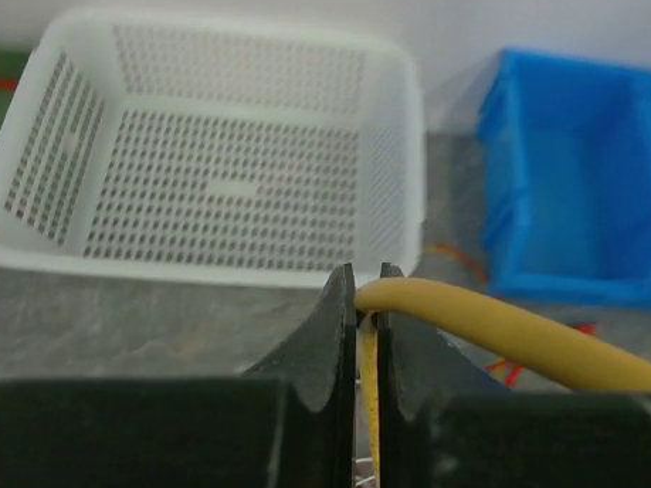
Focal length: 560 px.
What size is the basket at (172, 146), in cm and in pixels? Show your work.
Real span ≈ 35.4 cm
Edge pixels: (0, 134), (423, 167)
Apparent span = √((423 − 0)² + (167 − 134)²) = 424 px
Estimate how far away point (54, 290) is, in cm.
50.4
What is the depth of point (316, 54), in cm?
56.3
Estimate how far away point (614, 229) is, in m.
0.580
